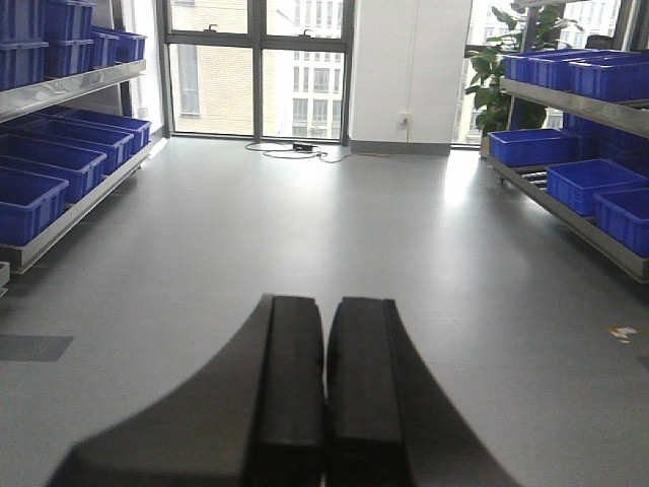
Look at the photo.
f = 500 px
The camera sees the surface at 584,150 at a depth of 3.1 metres.
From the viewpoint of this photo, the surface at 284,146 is 4.4 metres away.
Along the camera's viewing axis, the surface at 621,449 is 1.3 metres out.
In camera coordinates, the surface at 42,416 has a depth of 1.3 metres.
